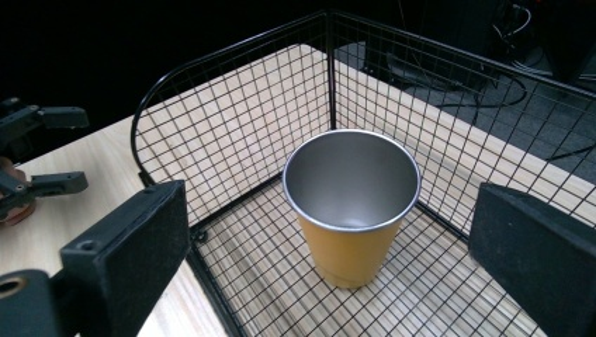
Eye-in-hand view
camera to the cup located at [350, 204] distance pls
The cup located at [350, 204] lies at roughly 273 millimetres from the camera.
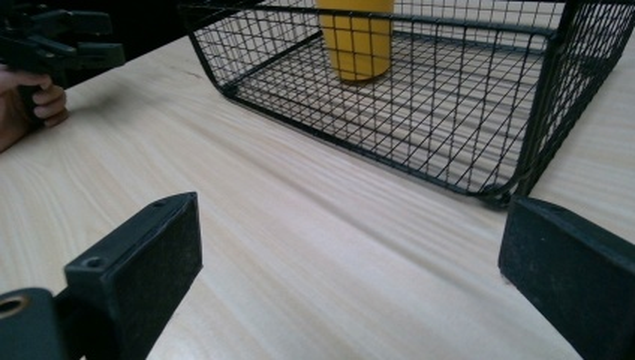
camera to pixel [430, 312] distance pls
Pixel [430, 312] lies at roughly 156 millimetres from the camera.
